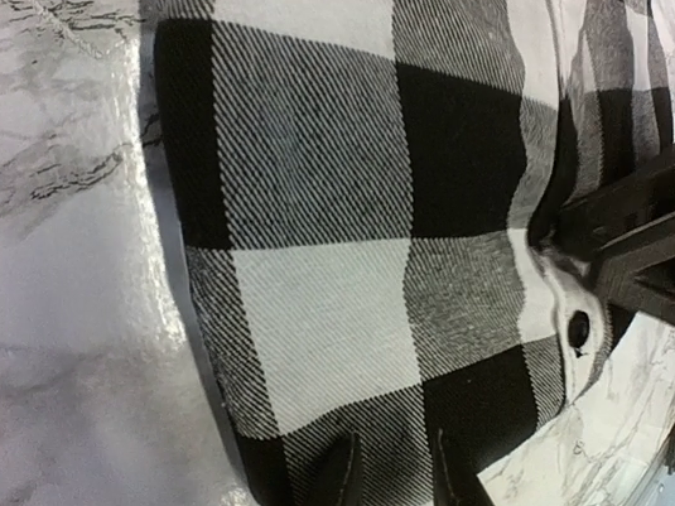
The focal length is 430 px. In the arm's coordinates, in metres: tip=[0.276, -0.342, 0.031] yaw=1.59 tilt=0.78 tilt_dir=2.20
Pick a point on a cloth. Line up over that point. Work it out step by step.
Cloth: pixel (390, 96)
Spot straight below the gripper: (393, 453)
Error right in the picture ≈ -0.004 m
Error up in the picture ≈ 0.082 m
Picture right, in the arm's axes = (cos(yaw), sin(yaw)) = (cos(1.59), sin(1.59)) = (-0.019, 1.000)
Picture up, in the arm's axes = (-sin(yaw), cos(yaw)) = (-1.000, -0.019)
Move = error right × picture right + error up × picture up = -0.004 × (-0.019, 1.000) + 0.082 × (-1.000, -0.019) = (-0.082, -0.006) m
Target = tip + move = (0.276, -0.342) + (-0.082, -0.006) = (0.194, -0.348) m
Length of the move = √((-0.082)² + (-0.006)²) = 0.082 m
Lined up before moving (within 0.02 m)? 0.082 ≥ 0.02, so no
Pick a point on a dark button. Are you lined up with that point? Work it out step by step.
Dark button: pixel (581, 323)
Spot straight below the gripper: (393, 453)
Error right in the picture ≈ 0.075 m
Error up in the picture ≈ 0.022 m
Picture right, in the arm's axes = (cos(yaw), sin(yaw)) = (cos(1.59), sin(1.59)) = (-0.019, 1.000)
Picture up, in the arm's axes = (-sin(yaw), cos(yaw)) = (-1.000, -0.019)
Move = error right × picture right + error up × picture up = 0.075 × (-0.019, 1.000) + 0.022 × (-1.000, -0.019) = (-0.023, 0.075) m
Target = tip + move = (0.276, -0.342) + (-0.023, 0.075) = (0.253, -0.267) m
Length of the move = √((-0.023)² + 0.075²) = 0.078 m
Lined up (within 0.02 m)? 0.078 ≥ 0.02, so no
